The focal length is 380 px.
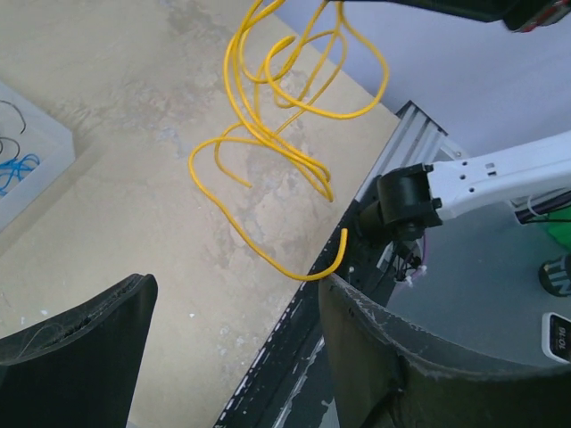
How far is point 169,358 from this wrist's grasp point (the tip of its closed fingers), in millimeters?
344

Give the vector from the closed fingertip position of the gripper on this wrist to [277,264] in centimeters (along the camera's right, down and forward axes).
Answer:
(0.8, 4.4, 38.9)

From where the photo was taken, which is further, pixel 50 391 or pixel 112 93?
pixel 112 93

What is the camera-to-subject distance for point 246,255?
523 millimetres

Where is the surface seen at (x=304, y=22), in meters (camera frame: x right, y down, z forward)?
(0.035, -0.361, 0.729)

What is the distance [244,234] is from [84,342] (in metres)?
0.448

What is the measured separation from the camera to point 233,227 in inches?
20.85

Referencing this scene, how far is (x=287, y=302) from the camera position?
52.3cm

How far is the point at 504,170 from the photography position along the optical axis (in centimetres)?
44.7

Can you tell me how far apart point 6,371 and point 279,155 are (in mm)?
562

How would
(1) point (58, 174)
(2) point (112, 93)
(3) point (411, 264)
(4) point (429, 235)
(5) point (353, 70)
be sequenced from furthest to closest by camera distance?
1. (5) point (353, 70)
2. (4) point (429, 235)
3. (3) point (411, 264)
4. (2) point (112, 93)
5. (1) point (58, 174)

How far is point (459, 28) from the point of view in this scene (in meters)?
0.632

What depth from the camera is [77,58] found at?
0.524 meters

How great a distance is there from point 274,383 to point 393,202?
10.70 inches

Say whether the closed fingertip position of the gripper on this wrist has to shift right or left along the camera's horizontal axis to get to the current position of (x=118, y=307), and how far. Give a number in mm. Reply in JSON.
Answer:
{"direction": "left", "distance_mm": 28}

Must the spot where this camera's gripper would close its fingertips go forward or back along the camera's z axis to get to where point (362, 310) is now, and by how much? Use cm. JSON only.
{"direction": "back", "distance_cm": 4.3}

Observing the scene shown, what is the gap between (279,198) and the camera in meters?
0.578

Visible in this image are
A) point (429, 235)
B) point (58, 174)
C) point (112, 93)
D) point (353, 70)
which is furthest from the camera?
point (353, 70)

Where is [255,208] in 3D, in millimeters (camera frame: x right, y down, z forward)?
(-44, -8, 555)

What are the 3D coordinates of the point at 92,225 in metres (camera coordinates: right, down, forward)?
(-0.239, 0.014, 0.454)

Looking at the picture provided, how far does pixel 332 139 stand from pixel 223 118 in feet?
0.628

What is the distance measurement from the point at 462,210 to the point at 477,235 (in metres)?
0.268

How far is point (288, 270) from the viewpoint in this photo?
541 mm

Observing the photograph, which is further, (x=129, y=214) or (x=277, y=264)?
(x=277, y=264)

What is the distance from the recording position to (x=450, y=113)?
29.19 inches

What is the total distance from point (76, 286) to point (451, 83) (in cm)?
67.8
